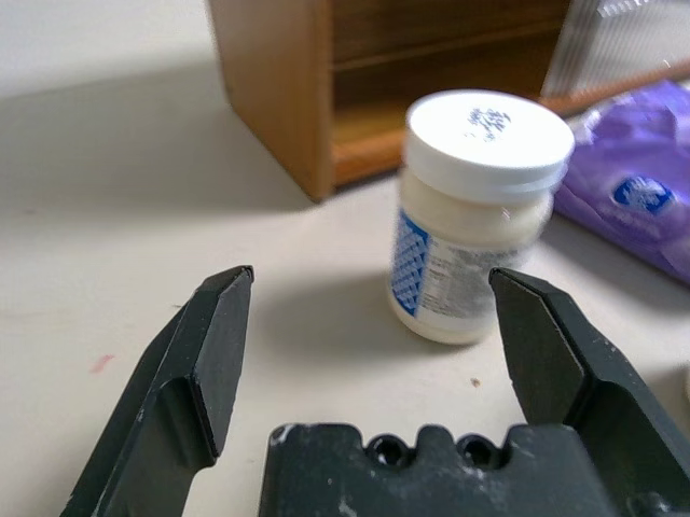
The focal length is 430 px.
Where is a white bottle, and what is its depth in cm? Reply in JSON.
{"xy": [487, 153], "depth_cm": 13.0}
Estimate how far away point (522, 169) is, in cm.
12.6
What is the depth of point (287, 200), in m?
0.24
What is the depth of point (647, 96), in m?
0.21
